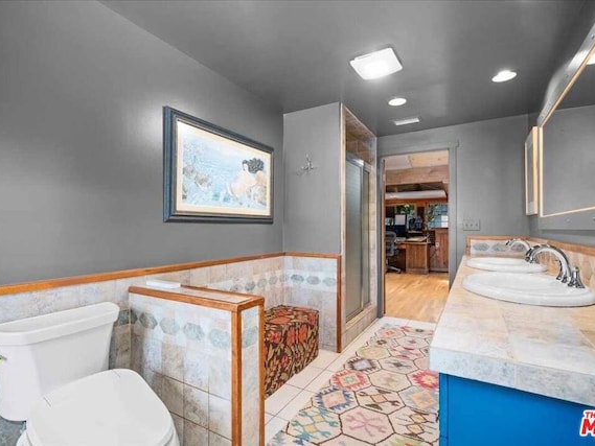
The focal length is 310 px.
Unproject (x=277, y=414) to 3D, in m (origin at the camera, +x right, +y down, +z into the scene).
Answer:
(-0.13, 1.20, 1.94)

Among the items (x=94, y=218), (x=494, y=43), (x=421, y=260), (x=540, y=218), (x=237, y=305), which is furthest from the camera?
(x=421, y=260)

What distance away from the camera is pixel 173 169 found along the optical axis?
1.96 meters

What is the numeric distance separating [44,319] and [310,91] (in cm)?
234

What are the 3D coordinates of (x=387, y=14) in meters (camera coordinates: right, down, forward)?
(0.48, -1.13, 1.67)

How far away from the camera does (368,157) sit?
391 cm

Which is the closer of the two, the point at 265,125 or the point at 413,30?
the point at 413,30

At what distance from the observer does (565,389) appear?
2.07 ft

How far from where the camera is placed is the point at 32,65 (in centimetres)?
137

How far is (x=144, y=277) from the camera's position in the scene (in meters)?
1.78

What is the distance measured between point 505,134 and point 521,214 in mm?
859

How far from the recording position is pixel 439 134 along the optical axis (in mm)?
3603

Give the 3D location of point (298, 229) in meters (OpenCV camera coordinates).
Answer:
(0.01, 0.06, 3.06)

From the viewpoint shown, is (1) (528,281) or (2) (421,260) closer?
(1) (528,281)

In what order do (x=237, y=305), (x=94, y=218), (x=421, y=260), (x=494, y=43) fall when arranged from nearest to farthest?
1. (x=237, y=305)
2. (x=94, y=218)
3. (x=494, y=43)
4. (x=421, y=260)

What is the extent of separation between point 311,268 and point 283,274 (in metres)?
0.28

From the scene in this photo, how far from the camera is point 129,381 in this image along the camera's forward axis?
1.29 meters

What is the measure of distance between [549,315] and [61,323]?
1870mm

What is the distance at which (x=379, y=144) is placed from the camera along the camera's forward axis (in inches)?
156

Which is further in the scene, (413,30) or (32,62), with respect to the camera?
(413,30)

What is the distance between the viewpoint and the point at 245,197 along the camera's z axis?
2.56m

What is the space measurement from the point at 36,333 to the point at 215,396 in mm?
752

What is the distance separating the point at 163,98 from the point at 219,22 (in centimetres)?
56
